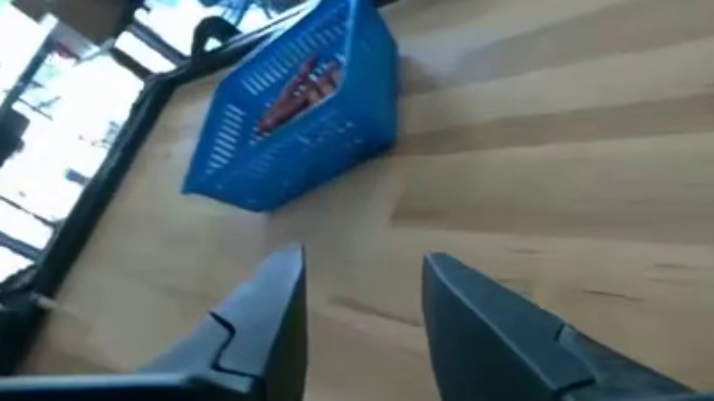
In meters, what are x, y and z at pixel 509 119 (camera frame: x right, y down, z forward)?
(0.073, -0.039, 0.280)

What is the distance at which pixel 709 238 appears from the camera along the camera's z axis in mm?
189

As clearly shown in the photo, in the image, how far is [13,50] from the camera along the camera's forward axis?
301.8 cm

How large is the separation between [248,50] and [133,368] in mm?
335

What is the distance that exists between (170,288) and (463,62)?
0.284 meters

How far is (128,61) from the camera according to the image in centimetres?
261.7

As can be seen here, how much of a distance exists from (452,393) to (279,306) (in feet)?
0.104

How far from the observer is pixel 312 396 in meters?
0.280

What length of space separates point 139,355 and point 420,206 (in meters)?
0.267

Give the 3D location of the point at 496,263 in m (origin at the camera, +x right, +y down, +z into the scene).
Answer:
(0.058, 0.026, 0.243)

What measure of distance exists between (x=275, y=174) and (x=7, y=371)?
49.1 cm

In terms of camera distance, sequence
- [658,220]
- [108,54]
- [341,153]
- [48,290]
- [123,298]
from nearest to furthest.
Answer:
[658,220]
[341,153]
[123,298]
[48,290]
[108,54]

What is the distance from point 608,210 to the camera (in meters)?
0.220

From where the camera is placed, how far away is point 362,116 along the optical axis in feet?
1.019

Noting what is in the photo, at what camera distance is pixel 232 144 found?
1.368ft

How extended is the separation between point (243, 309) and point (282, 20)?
1.635 feet

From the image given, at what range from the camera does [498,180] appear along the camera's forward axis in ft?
0.873

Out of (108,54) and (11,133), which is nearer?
(11,133)

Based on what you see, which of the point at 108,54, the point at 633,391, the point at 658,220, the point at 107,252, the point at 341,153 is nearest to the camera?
the point at 633,391

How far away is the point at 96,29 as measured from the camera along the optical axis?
88.25 inches

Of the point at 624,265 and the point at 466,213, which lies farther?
the point at 466,213

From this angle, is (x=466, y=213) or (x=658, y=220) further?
(x=466, y=213)

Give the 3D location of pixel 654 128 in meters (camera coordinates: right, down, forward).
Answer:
(0.113, -0.027, 0.223)
